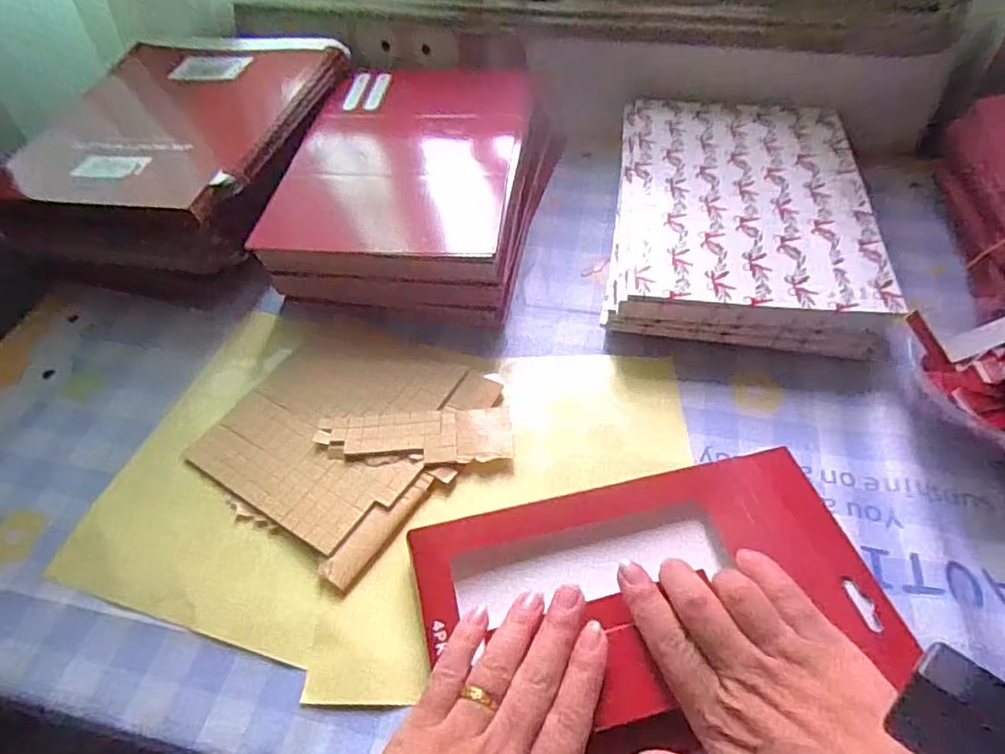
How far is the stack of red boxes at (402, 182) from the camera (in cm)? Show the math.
Endpoints: (267, 203), (538, 203)
Physical size ≈ 23.4 cm
Apparent size = 538 − 267 = 271 px
Focal length ≈ 600 px
Depth = focal length × physical size ÷ apparent size = 600 × 23.4 ÷ 271 = 51.8 cm
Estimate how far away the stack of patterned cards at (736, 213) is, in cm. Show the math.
Endpoints: (600, 309), (908, 309)
Physical size ≈ 24.8 cm
Apparent size = 908 − 600 = 308 px
Depth = focal length × physical size ÷ apparent size = 600 × 24.8 ÷ 308 = 48.3 cm
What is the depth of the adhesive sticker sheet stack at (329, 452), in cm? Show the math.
Endpoints: (270, 526), (454, 363)
Physical size ≈ 16.1 cm
Apparent size = √((454 − 270)² + (526 − 363)²) = 246 px
Depth = focal length × physical size ÷ apparent size = 600 × 16.1 ÷ 246 = 39.3 cm
